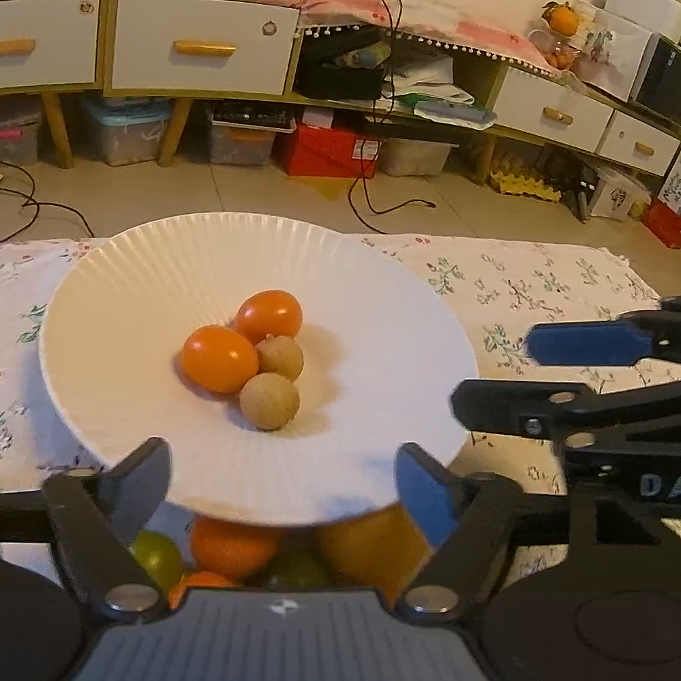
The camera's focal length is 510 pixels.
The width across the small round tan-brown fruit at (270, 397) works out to 2.5 cm.
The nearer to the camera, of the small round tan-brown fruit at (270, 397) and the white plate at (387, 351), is the small round tan-brown fruit.
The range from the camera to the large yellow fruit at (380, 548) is 18.0 cm.
